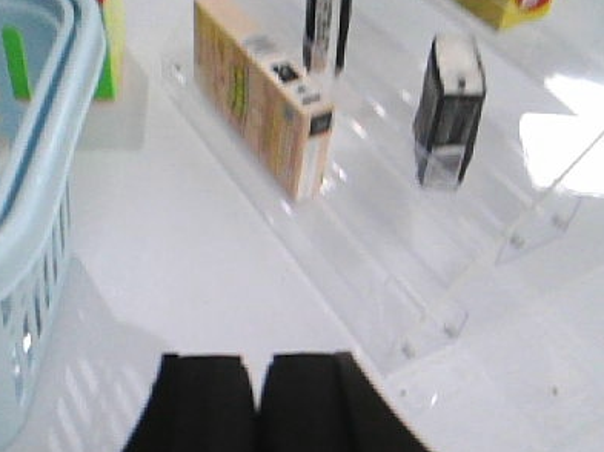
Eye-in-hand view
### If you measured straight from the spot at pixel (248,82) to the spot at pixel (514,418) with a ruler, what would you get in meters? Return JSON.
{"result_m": 0.269}

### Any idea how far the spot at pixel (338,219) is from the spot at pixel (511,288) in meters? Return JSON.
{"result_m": 0.119}

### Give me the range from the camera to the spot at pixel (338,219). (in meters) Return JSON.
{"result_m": 0.524}

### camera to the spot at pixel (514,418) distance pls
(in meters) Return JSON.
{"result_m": 0.438}

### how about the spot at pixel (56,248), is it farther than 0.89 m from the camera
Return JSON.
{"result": false}

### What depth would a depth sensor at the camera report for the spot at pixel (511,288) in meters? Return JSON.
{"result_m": 0.500}

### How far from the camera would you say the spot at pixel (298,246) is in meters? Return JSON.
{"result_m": 0.504}

